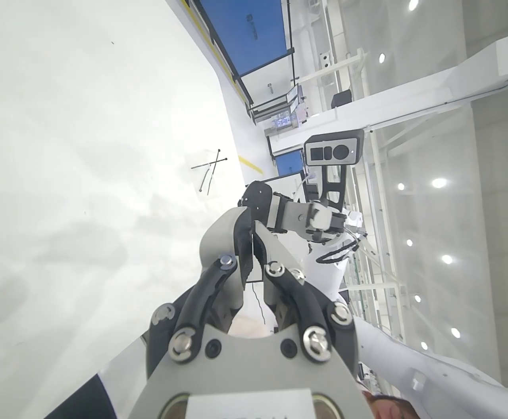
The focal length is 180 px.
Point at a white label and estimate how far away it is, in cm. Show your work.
Location: (281, 403)
Opposite edges: (187, 403), (312, 403)
Apparent size = 312 - 187 = 125 px
True size ~ 3.3 cm
Distance = focal length * true size / apparent size = 180 * 3.3 / 125 = 4.8 cm
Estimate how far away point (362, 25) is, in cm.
344.2
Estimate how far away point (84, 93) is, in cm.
18.4
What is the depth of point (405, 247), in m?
3.69
